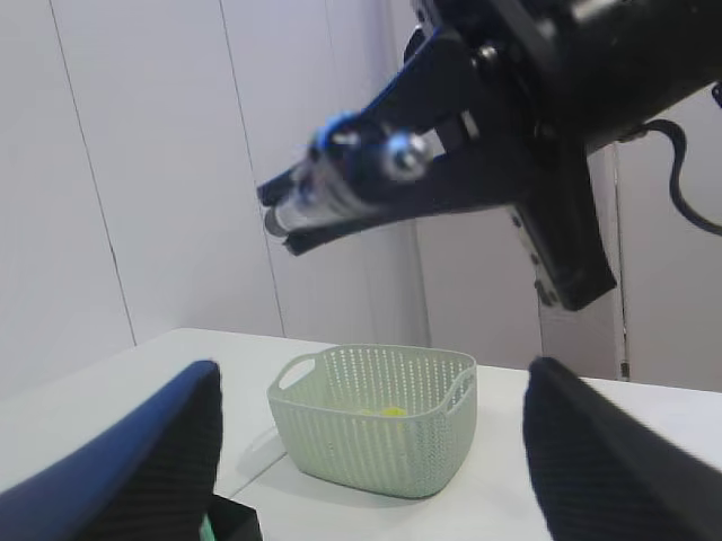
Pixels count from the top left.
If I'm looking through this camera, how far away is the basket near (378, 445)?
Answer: 51.2 cm
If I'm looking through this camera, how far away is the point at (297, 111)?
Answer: 147.1 cm
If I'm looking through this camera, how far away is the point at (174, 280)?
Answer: 118.2 cm
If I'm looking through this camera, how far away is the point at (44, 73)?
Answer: 97.7 cm
